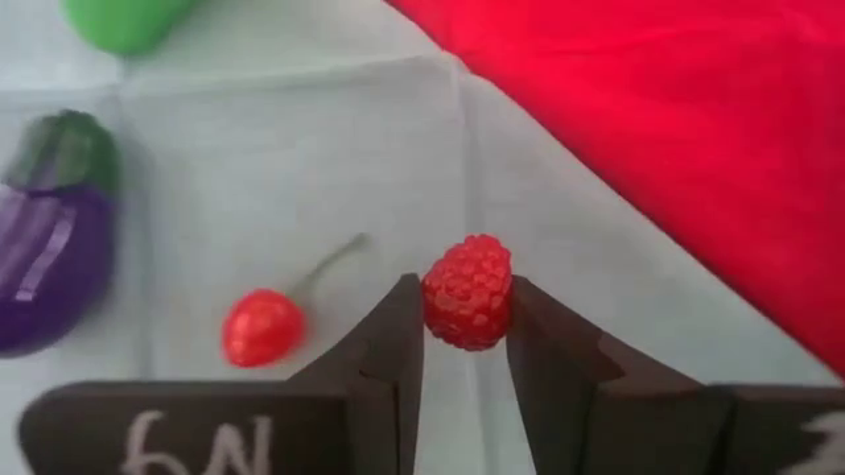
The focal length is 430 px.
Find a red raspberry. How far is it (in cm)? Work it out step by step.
Location: (465, 290)
Opposite edges: (466, 236), (466, 350)
Apparent size = 350 - 236 = 114 px
True size ≈ 2.8 cm
Depth = focal length × true size / apparent size = 430 × 2.8 / 114 = 10.6 cm
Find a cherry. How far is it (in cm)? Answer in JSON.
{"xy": [262, 327], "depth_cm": 12.5}
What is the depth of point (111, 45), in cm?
13.7
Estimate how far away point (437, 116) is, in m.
0.145
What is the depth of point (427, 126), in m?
0.146
